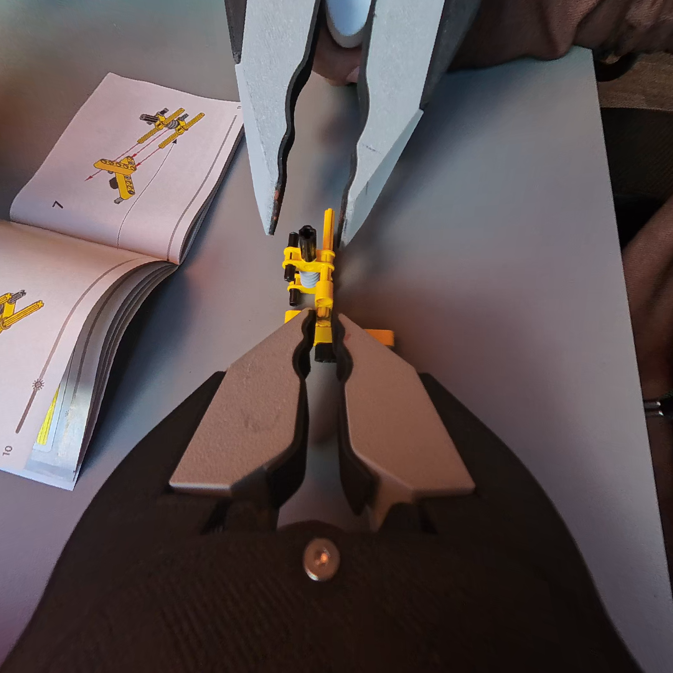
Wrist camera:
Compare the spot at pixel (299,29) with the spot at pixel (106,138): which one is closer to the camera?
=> The spot at pixel (299,29).
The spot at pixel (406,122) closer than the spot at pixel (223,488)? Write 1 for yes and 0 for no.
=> 0
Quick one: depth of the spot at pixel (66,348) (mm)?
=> 111 millimeters.
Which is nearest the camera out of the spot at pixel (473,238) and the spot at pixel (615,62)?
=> The spot at pixel (473,238).
